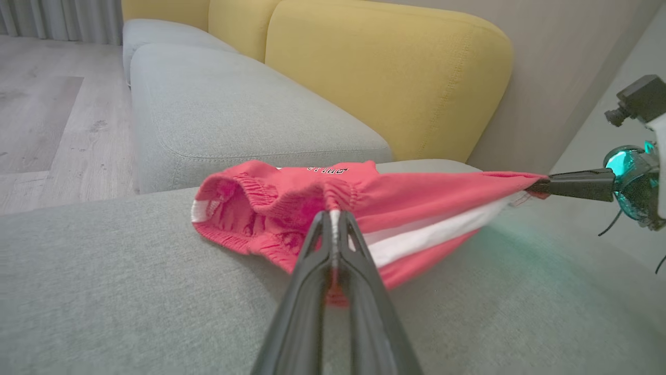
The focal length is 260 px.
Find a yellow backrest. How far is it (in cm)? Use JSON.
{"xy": [181, 14], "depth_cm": 193.0}
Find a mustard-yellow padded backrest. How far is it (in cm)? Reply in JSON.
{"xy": [408, 64], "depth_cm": 68.2}
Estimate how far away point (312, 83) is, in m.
1.033
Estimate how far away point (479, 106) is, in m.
0.706
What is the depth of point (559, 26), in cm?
64.6
